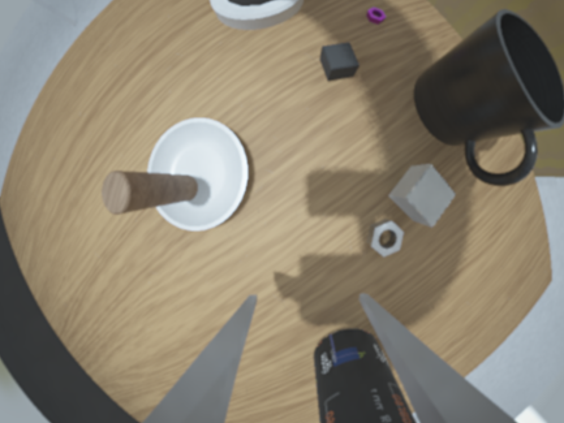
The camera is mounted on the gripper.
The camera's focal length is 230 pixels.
The cylinder at 145,190 sits 109 mm from the camera.
Compared with the mug at 493,93, the cube at 422,194 is farther from the lens by 64 mm.
The camera is separated from the block at 339,61 by 144 mm.
From the camera's viewpoint, the closer of the can at 360,401 and the bowl at 207,165 is the can.
